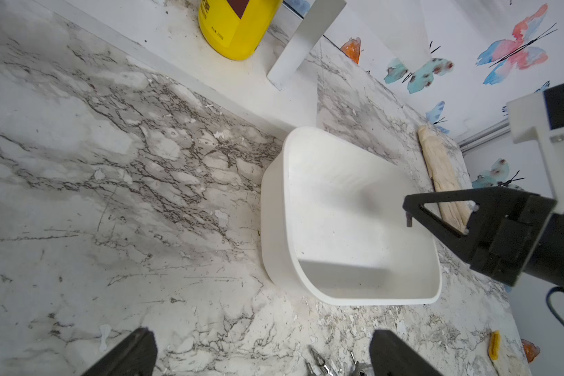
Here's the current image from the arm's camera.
Does the yellow bottle @ (236, 32) lie on the left-hand or right-hand side of the gripper?
[A] left
[B] right
A
how far forward along the tool axis is the yellow bottle @ (236, 32) relative to the finger tips
[A] 12.3 cm
[B] 23.0 cm
[C] 42.8 cm
B
